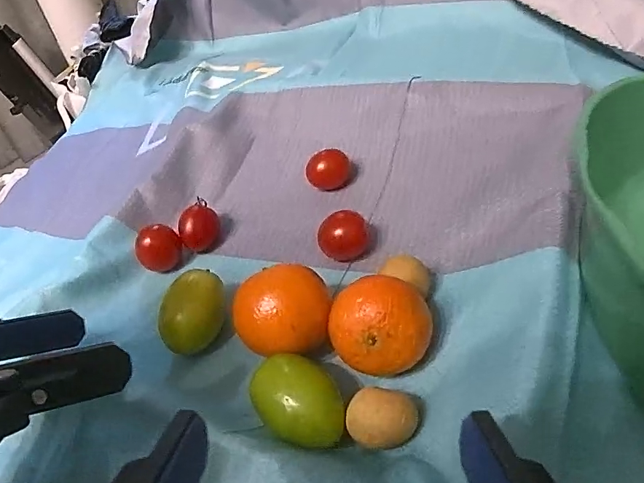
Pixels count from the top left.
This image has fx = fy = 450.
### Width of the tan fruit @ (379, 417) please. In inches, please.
Approx. 1.1 in.

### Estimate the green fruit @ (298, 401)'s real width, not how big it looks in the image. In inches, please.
Approx. 1.7 in.

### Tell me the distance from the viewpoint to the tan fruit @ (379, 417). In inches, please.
Approx. 6.4 in.

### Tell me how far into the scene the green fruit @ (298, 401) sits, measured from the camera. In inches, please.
Approx. 6.6 in.

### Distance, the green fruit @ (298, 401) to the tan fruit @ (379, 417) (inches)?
Approx. 1.2 in.

